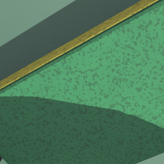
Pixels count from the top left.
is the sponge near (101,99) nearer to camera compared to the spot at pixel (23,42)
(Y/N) Y
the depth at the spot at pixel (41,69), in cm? around 8.1 centimetres
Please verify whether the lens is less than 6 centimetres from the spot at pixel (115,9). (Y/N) N
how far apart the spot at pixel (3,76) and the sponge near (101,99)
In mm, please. around 64 millimetres
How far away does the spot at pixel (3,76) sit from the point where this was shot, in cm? around 11.8 centimetres
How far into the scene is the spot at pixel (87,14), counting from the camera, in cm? around 10.1 centimetres
